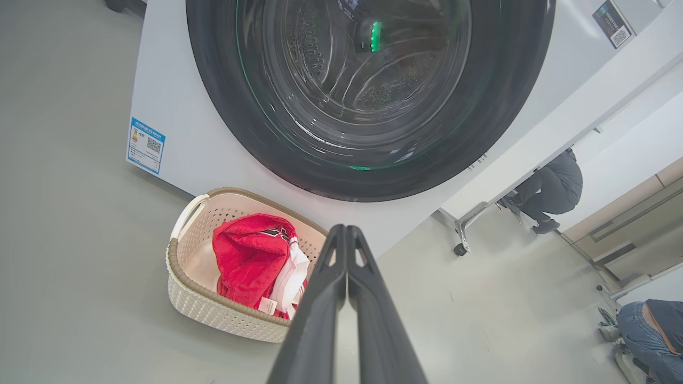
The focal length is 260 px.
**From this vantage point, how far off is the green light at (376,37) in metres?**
Depth: 0.386 m.

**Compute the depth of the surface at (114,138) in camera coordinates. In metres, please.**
I'd say 0.500 m.

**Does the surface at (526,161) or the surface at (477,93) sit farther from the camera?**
I'd go with the surface at (526,161).

